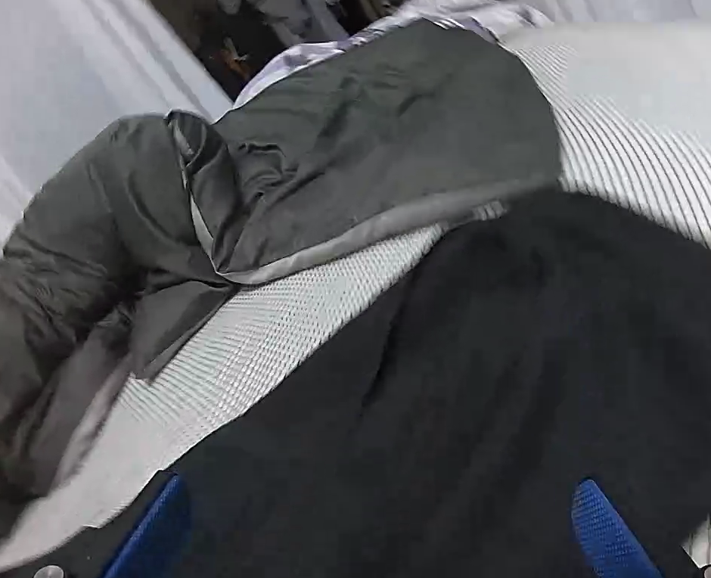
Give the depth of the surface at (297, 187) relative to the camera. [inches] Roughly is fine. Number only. 26
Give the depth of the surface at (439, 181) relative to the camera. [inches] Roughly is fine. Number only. 19
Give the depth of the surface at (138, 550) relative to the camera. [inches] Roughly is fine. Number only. 3
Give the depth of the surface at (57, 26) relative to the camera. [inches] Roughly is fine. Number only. 47
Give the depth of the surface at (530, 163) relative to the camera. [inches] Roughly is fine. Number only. 17
